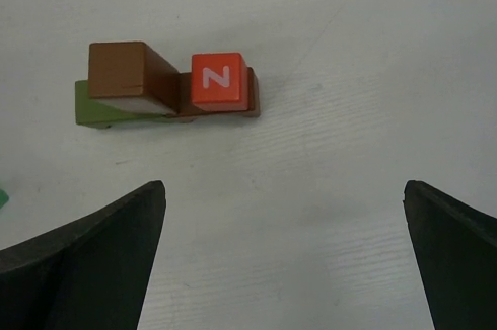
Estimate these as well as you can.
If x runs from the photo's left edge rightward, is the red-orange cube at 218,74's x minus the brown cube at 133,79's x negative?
No
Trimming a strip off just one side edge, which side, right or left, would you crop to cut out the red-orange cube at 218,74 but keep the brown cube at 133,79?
Right
